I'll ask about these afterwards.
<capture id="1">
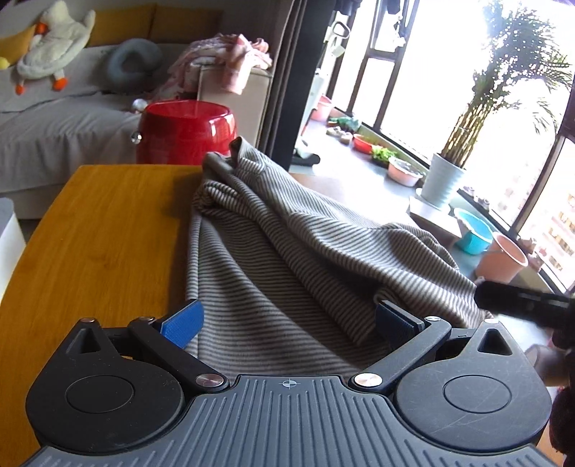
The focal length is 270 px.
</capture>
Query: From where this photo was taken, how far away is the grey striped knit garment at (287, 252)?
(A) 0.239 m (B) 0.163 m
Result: A
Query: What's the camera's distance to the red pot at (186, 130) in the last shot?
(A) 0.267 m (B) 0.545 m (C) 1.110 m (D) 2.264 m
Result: B
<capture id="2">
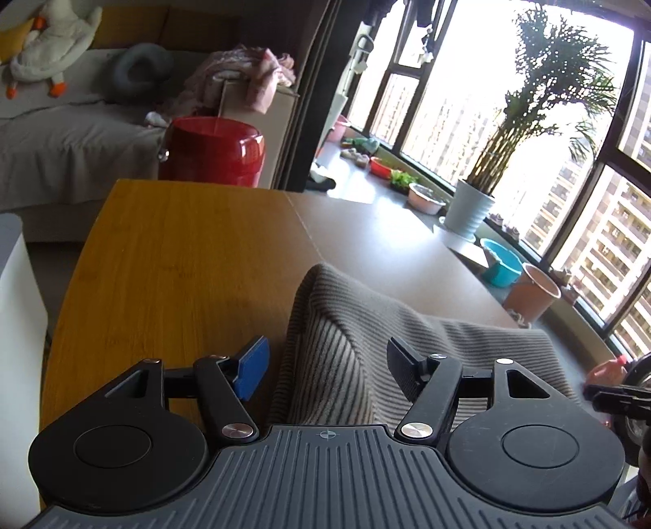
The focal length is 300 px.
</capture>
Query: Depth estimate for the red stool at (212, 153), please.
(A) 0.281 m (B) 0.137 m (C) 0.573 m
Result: C
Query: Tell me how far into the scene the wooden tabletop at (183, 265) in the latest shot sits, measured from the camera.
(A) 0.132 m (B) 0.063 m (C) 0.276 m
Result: C
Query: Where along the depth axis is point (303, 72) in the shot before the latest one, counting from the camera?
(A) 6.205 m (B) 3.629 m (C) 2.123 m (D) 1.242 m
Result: D
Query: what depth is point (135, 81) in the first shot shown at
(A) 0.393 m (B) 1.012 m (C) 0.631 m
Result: B
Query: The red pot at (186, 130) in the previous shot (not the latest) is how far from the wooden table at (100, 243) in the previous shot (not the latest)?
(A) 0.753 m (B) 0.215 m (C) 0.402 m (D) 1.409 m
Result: C
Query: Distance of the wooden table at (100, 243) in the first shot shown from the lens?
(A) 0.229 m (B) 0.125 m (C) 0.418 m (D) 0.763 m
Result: A
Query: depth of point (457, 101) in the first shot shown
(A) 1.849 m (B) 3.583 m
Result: A
